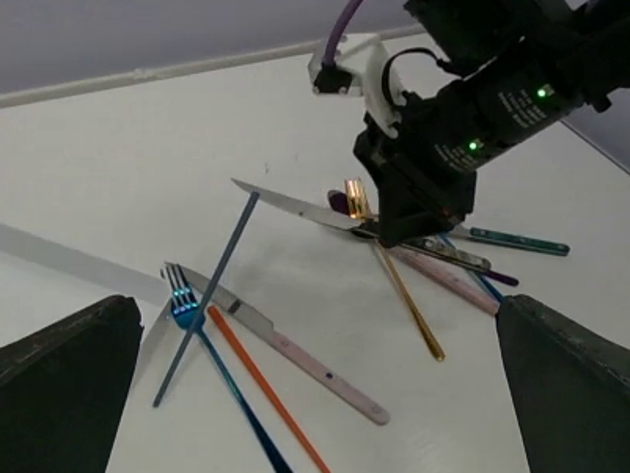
Farther one, the surface at column 624, row 198 or the surface at column 65, row 159?
[1] the surface at column 65, row 159 [2] the surface at column 624, row 198
2
how far away is the surface at column 525, row 316 from the camera in this shot
[1] 13.1 cm [2] 6.6 cm
1
Give me the depth of the surface at column 93, row 0.
[1] 128.3 cm [2] 68.4 cm
2
